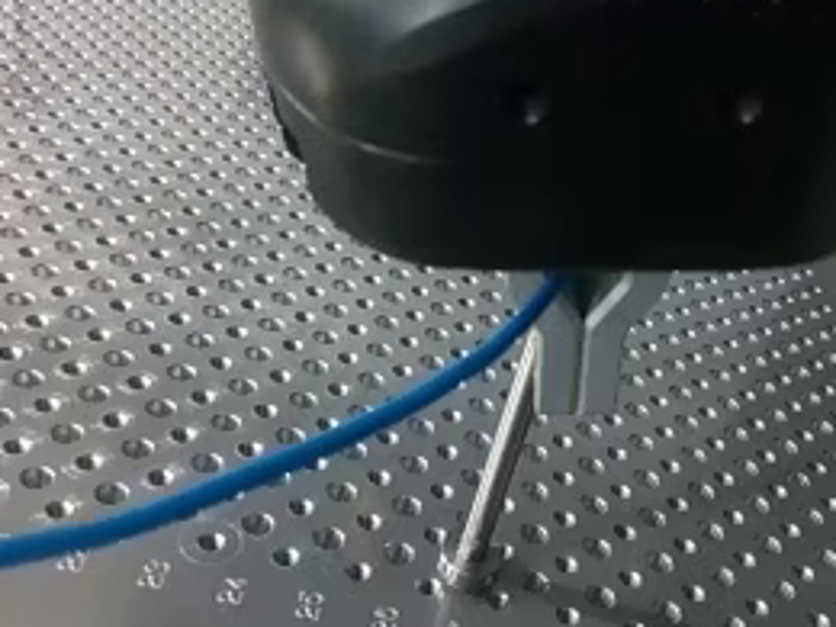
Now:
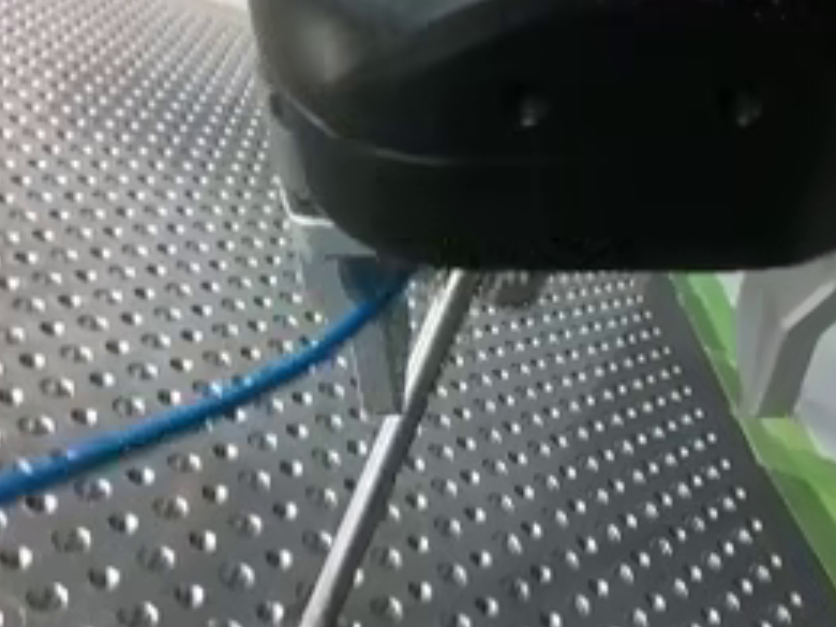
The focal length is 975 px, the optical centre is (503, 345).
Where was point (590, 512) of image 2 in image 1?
[728, 449]
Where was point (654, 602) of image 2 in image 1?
[788, 530]
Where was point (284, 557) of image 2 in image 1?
[446, 490]
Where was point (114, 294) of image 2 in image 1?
[298, 270]
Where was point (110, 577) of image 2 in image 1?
[306, 506]
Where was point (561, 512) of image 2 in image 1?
[699, 450]
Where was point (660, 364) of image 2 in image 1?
[810, 305]
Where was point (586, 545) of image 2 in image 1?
[723, 478]
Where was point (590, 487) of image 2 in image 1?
[729, 425]
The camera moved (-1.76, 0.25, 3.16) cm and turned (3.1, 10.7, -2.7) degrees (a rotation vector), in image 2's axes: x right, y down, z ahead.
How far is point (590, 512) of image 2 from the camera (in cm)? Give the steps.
Match in image 1: (728, 449)
Lens distortion: small
Without the rotation = (728, 449) rotated by (-3.1, -10.7, 2.7) degrees = (537, 506)
Disparity in x = 537 − 590 = -53 px
Pixels from centre = 537 − 503 = 34 px
Depth = (focal length × move right − pixels from centre × move ahead) ÷ disparity = (975 × (-1.76) − 34 × 3.16) ÷ (-53) = (-1716 − 107.44) ÷ (-53) = -1823.44 ÷ (-53) = 34.4 cm
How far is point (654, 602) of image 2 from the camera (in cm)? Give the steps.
Match in image 1: (788, 530)
Lens distortion: small
Without the rotation = (788, 530) rotated by (-3.1, -10.7, 2.7) degrees = (591, 587)
Disparity in x = 591 − 654 = -63 px
Pixels from centre = 591 − 503 = 88 px
Depth = (focal length × move right − pixels from centre × move ahead) ÷ disparity = (975 × (-1.76) − 88 × 3.16) ÷ (-63) = (-1716 − 278.08) ÷ (-63) = -1994.08 ÷ (-63) = 31.7 cm
